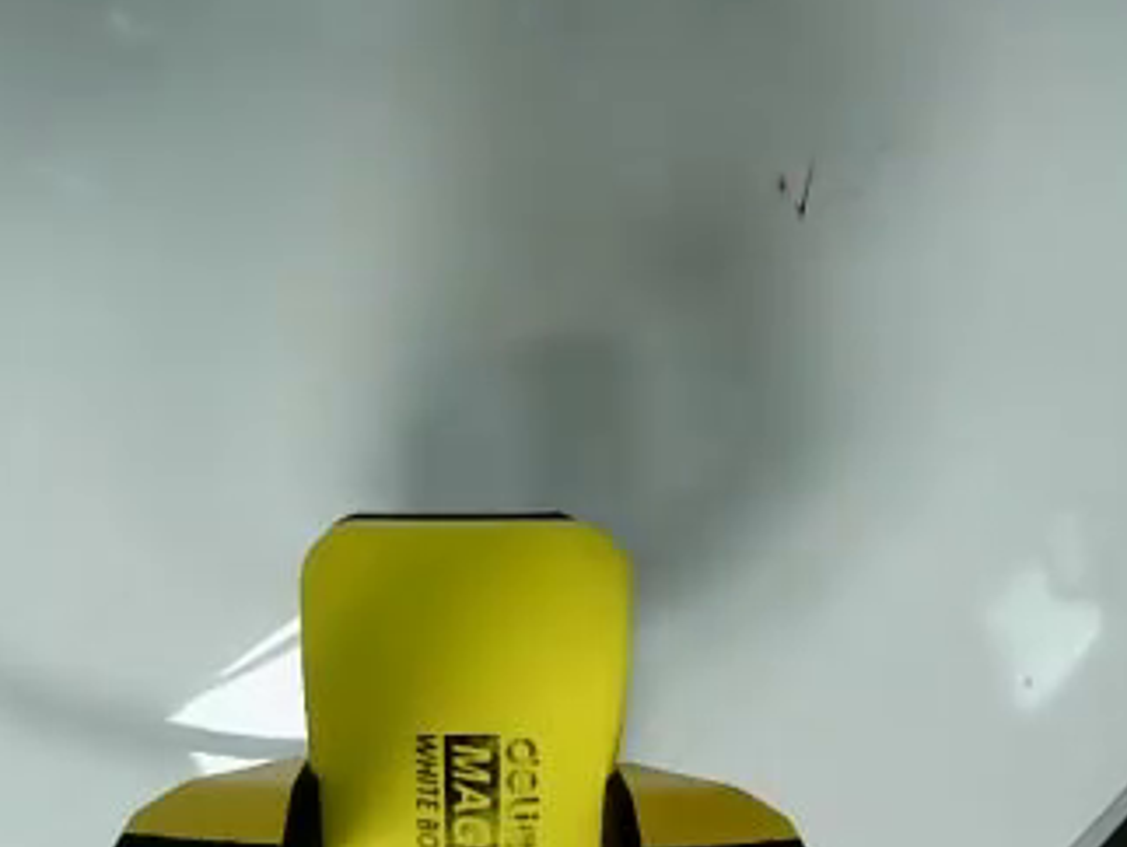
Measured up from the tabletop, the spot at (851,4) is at 0 inches.
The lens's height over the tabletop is 7 inches.
